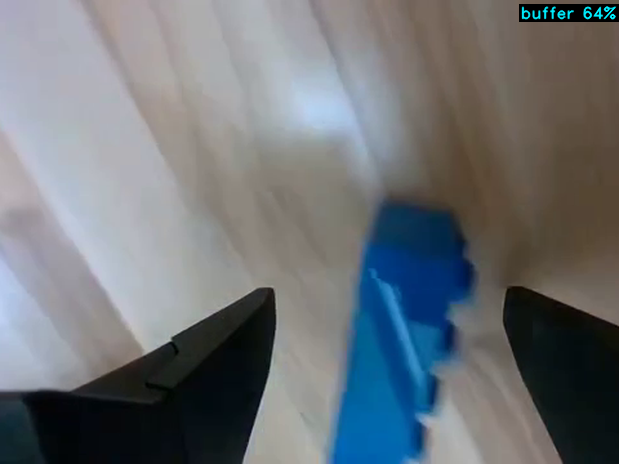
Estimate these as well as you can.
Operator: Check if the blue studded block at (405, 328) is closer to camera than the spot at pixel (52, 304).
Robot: yes
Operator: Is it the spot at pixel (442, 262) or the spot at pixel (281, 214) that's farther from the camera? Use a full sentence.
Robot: Of the spot at pixel (442, 262) and the spot at pixel (281, 214), the camera is farther from the spot at pixel (281, 214).
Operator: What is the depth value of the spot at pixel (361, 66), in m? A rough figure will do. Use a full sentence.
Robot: The spot at pixel (361, 66) has a depth from the camera of 0.10 m.
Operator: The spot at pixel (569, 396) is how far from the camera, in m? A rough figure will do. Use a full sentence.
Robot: By my estimate, the spot at pixel (569, 396) is 0.08 m from the camera.
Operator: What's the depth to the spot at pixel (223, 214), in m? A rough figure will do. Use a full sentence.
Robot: The distance from the camera to the spot at pixel (223, 214) is 0.12 m.
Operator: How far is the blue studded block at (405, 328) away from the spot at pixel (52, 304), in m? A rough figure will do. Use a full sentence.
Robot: As the crow flies, the blue studded block at (405, 328) to the spot at pixel (52, 304) is 0.12 m.
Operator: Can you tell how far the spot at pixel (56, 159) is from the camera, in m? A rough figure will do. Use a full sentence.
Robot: From the viewpoint of this photo, the spot at pixel (56, 159) is 0.13 m away.
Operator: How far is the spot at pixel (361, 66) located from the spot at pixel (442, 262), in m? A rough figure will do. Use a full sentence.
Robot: The Euclidean distance from the spot at pixel (361, 66) to the spot at pixel (442, 262) measures 0.05 m.
